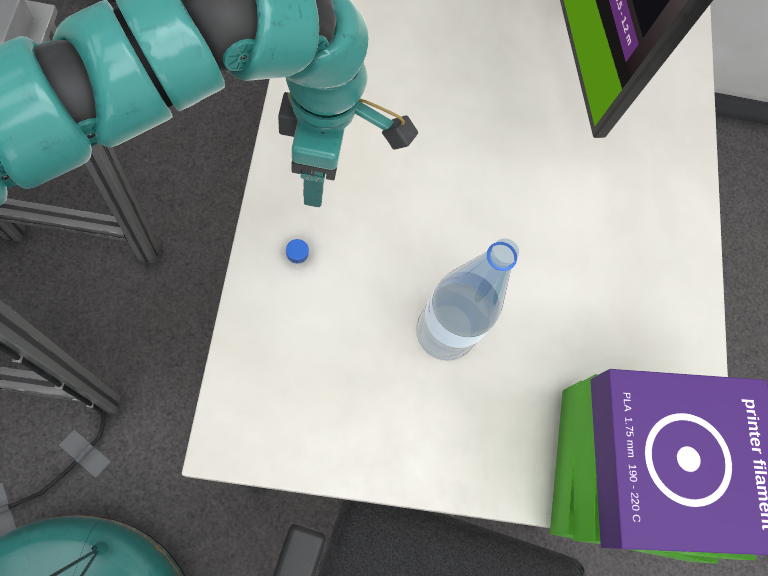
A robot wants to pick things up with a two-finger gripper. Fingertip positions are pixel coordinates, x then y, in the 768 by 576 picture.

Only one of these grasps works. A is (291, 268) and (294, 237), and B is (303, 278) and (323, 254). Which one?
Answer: A

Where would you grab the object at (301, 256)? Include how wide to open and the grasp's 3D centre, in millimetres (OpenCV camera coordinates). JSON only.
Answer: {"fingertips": [[279, 252], [315, 253]], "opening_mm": 54, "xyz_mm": [-134, -54, 1071]}

